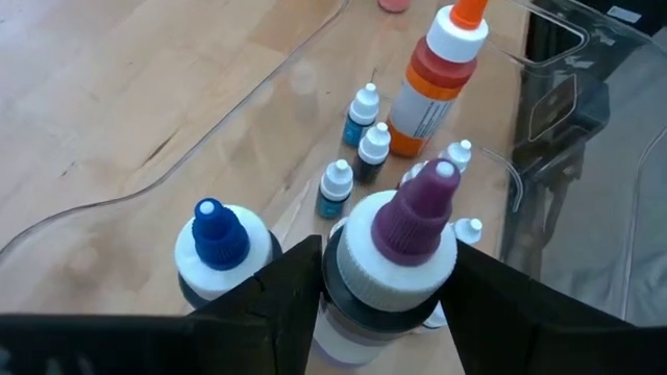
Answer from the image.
How far should the hand move laterally to line up with the purple-capped bottle at [401, 225]? I need it in metres. Answer in JSON. Use signs: + is right.

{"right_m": 0.003}

distance camera the purple-capped bottle at [401, 225]
I need it in metres. Answer in JSON.

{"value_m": 0.069}

